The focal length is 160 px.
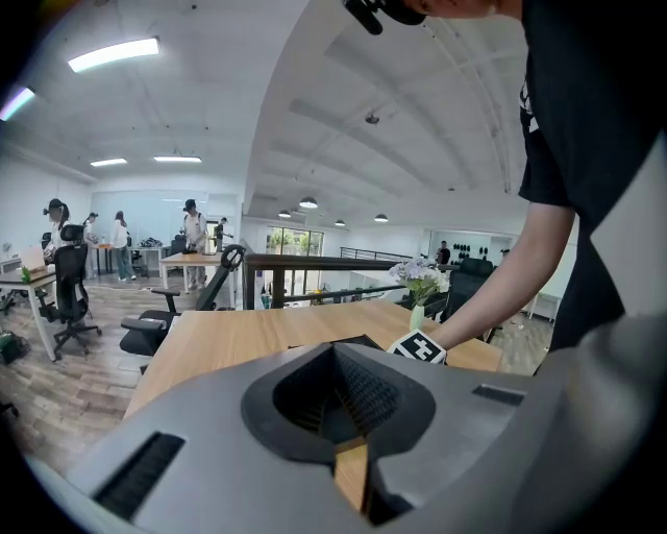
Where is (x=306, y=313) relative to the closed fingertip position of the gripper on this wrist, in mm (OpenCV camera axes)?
(-143, 180, 659)

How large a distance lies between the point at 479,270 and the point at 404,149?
11.700 feet

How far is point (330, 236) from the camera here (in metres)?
6.840

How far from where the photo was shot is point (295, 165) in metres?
4.259

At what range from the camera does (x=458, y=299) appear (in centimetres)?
138.8

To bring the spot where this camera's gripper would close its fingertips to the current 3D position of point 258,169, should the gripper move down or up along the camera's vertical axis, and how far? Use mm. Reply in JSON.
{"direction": "up", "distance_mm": 1669}

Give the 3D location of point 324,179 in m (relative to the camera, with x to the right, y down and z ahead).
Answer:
(-0.322, -3.058, 5.098)

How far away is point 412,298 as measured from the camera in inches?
65.35

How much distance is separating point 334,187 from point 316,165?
50.64 inches

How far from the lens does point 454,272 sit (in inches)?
57.44

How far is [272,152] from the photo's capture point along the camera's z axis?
361.0 cm

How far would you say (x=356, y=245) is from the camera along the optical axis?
22.714 feet

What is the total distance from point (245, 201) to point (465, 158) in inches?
242.54

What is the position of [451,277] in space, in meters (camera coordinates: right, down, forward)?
(1.277, 0.117, 1.475)

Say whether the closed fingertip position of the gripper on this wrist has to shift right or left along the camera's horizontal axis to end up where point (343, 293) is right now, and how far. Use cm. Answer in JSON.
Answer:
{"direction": "right", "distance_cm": 5.9}

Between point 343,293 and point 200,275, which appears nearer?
point 343,293

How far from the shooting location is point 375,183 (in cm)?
515.8

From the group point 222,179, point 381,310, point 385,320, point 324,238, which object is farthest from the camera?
point 324,238

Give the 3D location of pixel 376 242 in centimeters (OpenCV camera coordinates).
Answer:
(184.6, -106.3, 660.4)

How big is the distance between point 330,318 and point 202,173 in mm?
5529

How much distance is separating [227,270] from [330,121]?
3593mm

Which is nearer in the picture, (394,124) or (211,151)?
(394,124)

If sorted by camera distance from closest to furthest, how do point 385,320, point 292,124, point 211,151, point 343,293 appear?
point 385,320 < point 343,293 < point 292,124 < point 211,151

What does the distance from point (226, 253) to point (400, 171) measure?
206.73 inches

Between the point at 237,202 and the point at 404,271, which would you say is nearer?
the point at 404,271

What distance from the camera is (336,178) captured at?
501.2cm

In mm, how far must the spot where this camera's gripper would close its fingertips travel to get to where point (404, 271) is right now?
628
